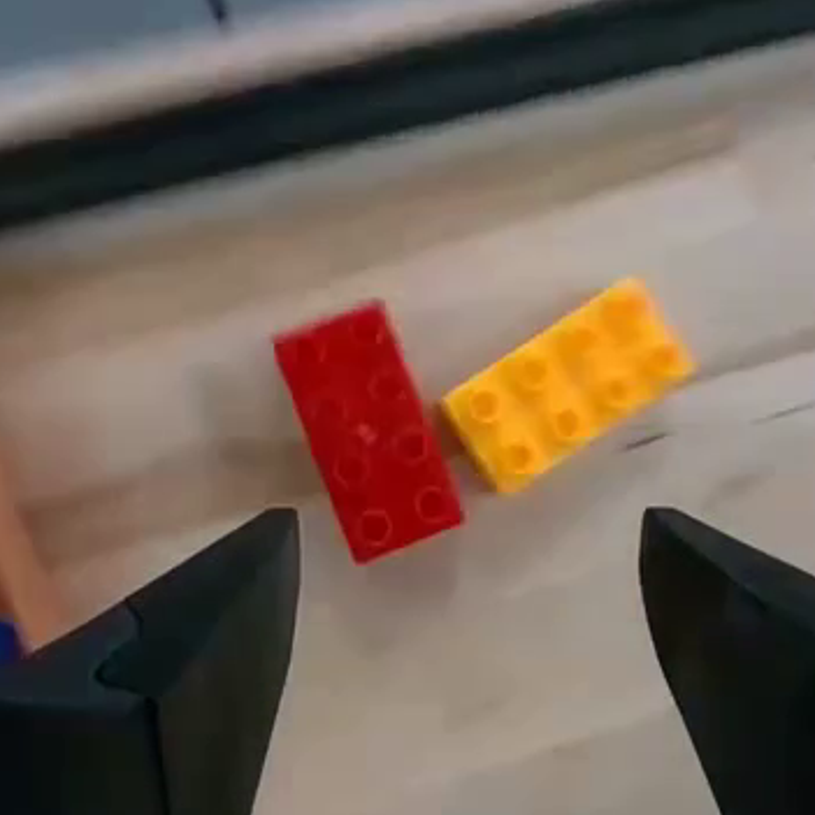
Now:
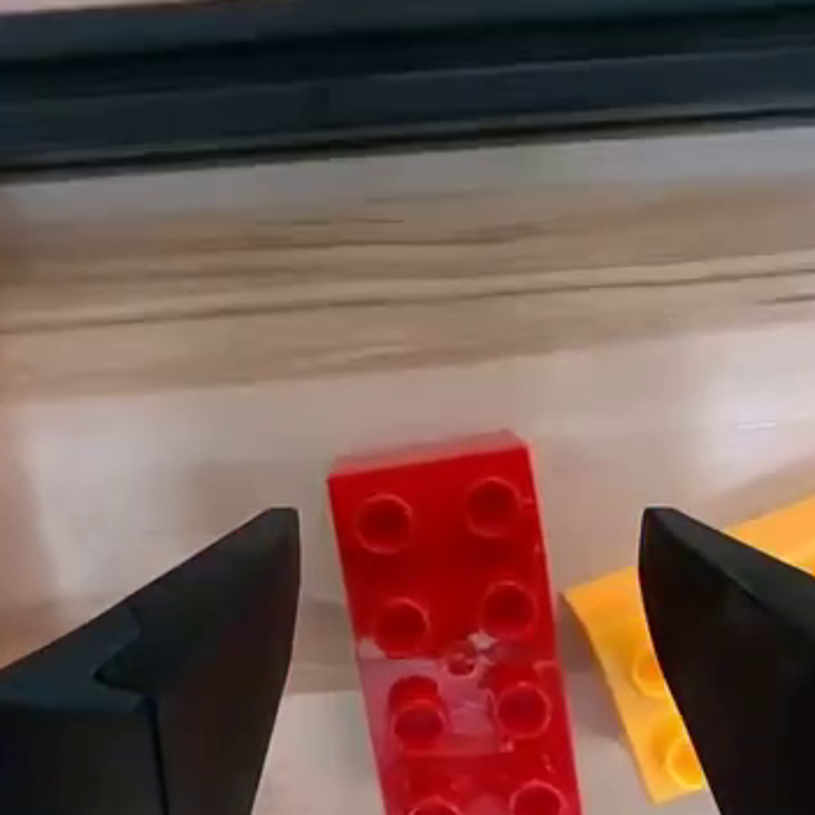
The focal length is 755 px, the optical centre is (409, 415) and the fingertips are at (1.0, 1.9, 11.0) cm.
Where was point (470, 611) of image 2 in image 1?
[369, 401]
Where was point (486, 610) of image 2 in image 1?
[378, 399]
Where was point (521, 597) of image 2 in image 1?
[398, 388]
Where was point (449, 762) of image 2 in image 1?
[374, 487]
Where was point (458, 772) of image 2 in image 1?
[381, 491]
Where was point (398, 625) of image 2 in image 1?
[326, 415]
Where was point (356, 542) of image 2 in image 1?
[293, 375]
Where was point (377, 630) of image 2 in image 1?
[315, 420]
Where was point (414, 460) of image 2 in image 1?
[323, 324]
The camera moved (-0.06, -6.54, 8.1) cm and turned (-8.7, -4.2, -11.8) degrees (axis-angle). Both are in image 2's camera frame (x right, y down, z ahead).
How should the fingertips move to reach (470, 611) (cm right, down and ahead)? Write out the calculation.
In image 1: (369, 401)
Lens distortion: small
Without the rotation = (369, 401) rotated by (8.7, 4.2, 11.8) degrees = (440, 284)
Disparity in y = 284 - 611 = -327 px
Pixels from centre = 284 - 415 = -131 px
Depth = (focal length * move down - pixels from centre * move ahead) / disparity = (755 * (-6.54) - (-131) * 8.1) / (-327) = (-4937.7 - (-1061.1)) / (-327) = -3876.6 / (-327) = 11.9 cm
Right of the camera = (x - centre x) * depth / focal length = (470 - 409) * 11.9 / 755 = 1.0 cm
Down from the camera = (y - centre y) * depth / focal length = (611 - 415) * 11.9 / 755 = 3.1 cm
Offset = (right, down, depth) - fingertips = (1.0, 3.1, 11.9) - (1.0, 1.9, 11.0) = (0.0, 1.2, 0.9) cm
Between the fingers? maybe
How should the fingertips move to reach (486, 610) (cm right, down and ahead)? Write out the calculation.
In image 1: (378, 399)
Lens distortion: small
Without the rotation = (378, 399) rotated by (8.7, 4.2, 11.8) degrees = (449, 283)
Disparity in y = 283 - 610 = -327 px
Pixels from centre = 283 - 415 = -132 px
Depth = (focal length * move down - pixels from centre * move ahead) / disparity = (755 * (-6.54) - (-132) * 8.1) / (-327) = (-4937.7 - (-1069.2)) / (-327) = -3868.5 / (-327) = 11.8 cm
Right of the camera = (x - centre x) * depth / focal length = (486 - 409) * 11.8 / 755 = 1.2 cm
Down from the camera = (y - centre y) * depth / focal length = (610 - 415) * 11.8 / 755 = 3.0 cm
Offset = (right, down, depth) - fingertips = (1.2, 3.0, 11.8) - (1.0, 1.9, 11.0) = (0.2, 1.1, 0.8) cm
Between the fingers? maybe
